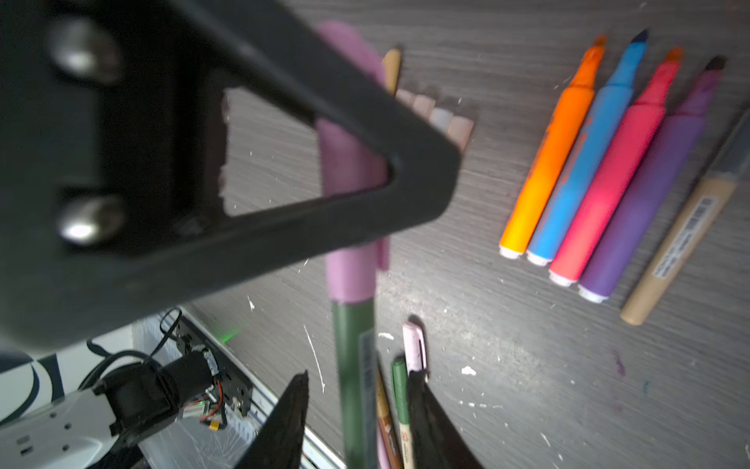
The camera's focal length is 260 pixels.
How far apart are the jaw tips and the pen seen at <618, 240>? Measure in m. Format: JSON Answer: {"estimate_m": 0.160}
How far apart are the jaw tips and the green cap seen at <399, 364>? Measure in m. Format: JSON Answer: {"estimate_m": 0.160}
